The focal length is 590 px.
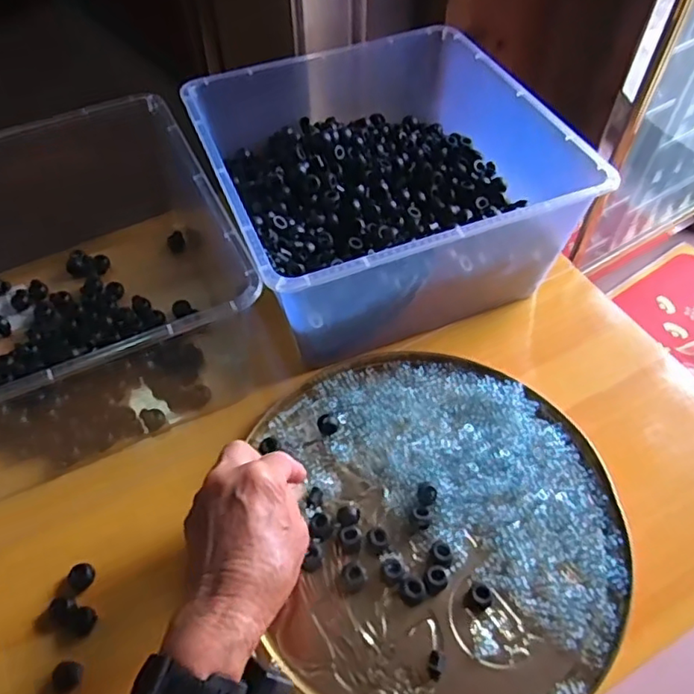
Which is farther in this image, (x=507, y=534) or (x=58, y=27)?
(x=58, y=27)

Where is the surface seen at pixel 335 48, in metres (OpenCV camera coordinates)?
(-0.013, -0.331, 0.651)

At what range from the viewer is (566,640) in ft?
1.32

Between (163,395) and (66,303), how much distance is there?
6.16 inches

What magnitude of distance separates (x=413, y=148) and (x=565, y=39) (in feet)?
0.98

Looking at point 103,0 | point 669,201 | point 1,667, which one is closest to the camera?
point 1,667

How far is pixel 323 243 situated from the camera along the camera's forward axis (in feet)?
1.81

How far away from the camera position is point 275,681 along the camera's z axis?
0.34 meters

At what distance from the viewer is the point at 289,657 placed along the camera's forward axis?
1.319ft

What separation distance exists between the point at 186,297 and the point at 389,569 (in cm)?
32.4

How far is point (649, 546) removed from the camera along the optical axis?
46.3cm

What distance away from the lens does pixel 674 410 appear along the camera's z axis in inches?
19.86

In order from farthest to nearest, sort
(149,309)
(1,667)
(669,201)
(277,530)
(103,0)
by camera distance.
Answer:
(103,0)
(669,201)
(149,309)
(1,667)
(277,530)

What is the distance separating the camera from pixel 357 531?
440 millimetres

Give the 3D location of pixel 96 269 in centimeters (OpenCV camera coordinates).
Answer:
(-25.9, -8.0, 60.9)

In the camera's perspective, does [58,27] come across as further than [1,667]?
Yes

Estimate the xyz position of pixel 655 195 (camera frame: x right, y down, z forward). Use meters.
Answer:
(0.557, -0.275, 1.071)

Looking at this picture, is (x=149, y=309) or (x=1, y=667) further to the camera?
(x=149, y=309)

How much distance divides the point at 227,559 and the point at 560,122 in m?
0.45

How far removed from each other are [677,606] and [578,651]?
4.06 inches

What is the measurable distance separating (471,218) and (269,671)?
1.353 feet

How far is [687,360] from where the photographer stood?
3.750 feet

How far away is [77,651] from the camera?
40.8 centimetres
